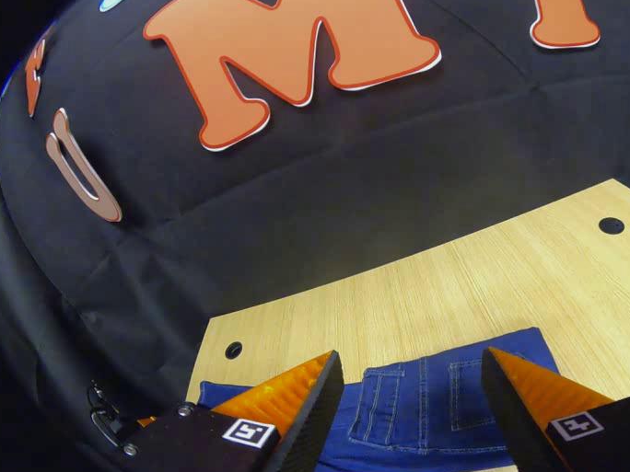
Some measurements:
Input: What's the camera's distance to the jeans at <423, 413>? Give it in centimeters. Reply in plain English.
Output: The jeans at <423, 413> is at a depth of 28.6 cm.
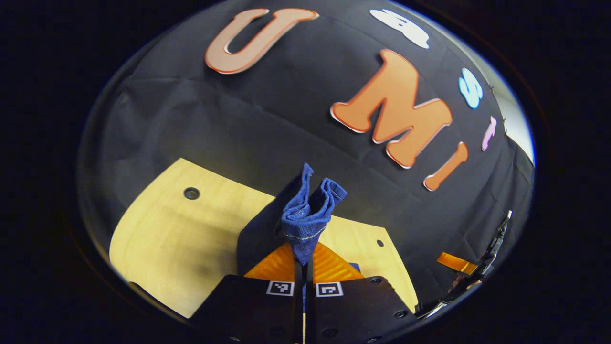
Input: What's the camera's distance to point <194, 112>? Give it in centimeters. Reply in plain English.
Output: Point <194, 112> is at a depth of 34.2 cm.
